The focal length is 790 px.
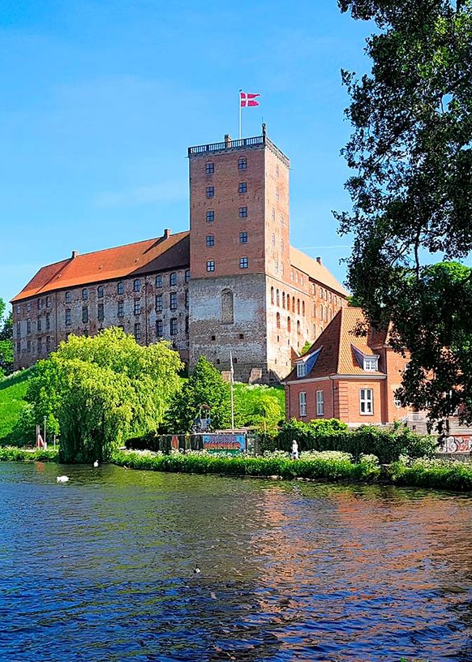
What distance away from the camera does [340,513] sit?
26398 millimetres

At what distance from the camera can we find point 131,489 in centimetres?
3635

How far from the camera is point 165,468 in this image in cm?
4912

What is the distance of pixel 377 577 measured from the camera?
1596 centimetres

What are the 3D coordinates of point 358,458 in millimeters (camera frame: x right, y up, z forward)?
(6158, -6445, 39781)

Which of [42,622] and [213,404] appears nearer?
[42,622]

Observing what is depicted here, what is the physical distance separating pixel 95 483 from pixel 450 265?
20889 millimetres

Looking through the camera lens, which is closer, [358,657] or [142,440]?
[358,657]

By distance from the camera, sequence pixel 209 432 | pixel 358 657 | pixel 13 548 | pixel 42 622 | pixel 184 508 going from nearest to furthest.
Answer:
pixel 358 657, pixel 42 622, pixel 13 548, pixel 184 508, pixel 209 432

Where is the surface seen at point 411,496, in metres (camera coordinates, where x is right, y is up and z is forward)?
(6.97, -6.55, 31.30)

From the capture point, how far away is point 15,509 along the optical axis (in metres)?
30.1

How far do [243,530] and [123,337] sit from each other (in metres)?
44.6

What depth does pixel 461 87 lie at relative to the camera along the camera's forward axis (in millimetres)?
11385

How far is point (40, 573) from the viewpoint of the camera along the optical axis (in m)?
16.9

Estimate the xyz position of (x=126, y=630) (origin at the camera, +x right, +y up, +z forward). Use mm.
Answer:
(-1715, -4676, 12336)

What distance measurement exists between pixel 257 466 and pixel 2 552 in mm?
24769

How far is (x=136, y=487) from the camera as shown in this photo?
123 ft

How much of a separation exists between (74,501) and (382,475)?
47.0 ft

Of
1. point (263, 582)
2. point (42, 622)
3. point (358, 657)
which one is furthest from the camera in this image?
point (263, 582)

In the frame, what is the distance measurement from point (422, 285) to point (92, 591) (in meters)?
8.38

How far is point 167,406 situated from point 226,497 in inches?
1141

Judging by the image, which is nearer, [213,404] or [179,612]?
[179,612]

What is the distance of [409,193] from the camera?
1258cm
